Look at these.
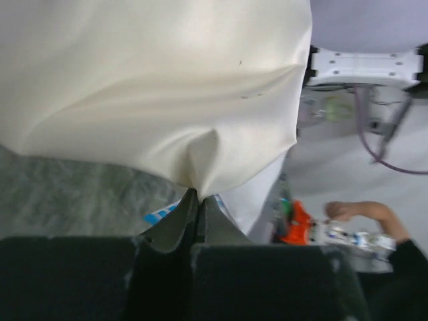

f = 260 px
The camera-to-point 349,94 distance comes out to nine hundred sixteen millimetres.
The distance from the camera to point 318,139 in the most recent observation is one thousand two hundred fifty-three millimetres.
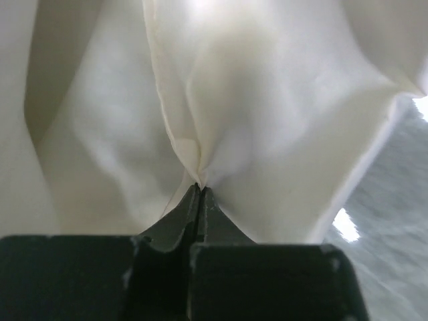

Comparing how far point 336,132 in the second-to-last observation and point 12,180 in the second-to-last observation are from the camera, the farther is point 336,132 in the second-to-last observation.
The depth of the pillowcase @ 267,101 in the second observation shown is one hundred thirty millimetres.
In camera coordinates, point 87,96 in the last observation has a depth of one hundred fifty millimetres.
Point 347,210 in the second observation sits one hundred thirty-four millimetres from the camera.
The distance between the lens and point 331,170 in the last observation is one hundred twenty-nine millimetres.
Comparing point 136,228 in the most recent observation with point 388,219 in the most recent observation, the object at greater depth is point 136,228 in the most recent observation.
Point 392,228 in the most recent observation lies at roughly one hundred twenty-nine millimetres from the camera.
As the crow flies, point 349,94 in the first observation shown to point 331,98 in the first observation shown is sixty millimetres.
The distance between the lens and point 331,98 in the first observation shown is nine hundred forty-eight millimetres.
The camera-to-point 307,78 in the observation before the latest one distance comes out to five hundred twenty-three millimetres.
